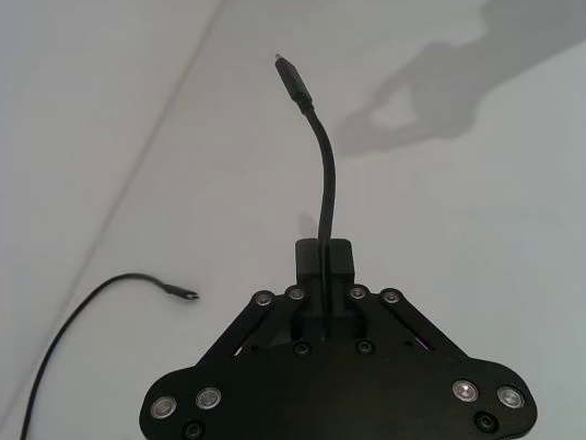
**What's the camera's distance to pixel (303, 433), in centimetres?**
9 centimetres from the camera.

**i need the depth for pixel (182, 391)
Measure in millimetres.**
Approximately 100 millimetres.

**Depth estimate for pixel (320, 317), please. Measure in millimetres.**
It's roughly 143 millimetres from the lens.

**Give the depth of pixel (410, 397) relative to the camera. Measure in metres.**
Somewhere near 0.09 metres.

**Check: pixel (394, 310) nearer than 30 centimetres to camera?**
Yep.

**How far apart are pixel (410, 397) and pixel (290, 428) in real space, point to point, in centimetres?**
It's about 3 centimetres.

